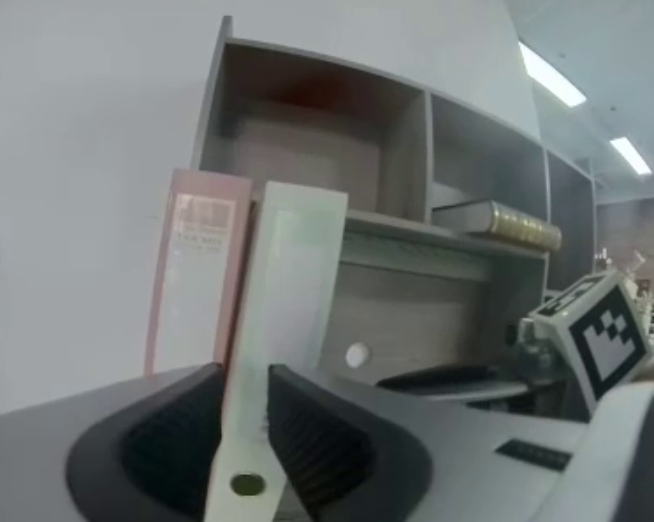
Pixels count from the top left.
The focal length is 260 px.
Which is farther out, the spot at [303, 134] or the spot at [141, 225]?
The spot at [303, 134].
Estimate the distance from the camera to the spot at [157, 72].
Approximately 0.346 metres.
Tell me the distance from the camera to the spot at [292, 90].
Approximately 0.383 metres.
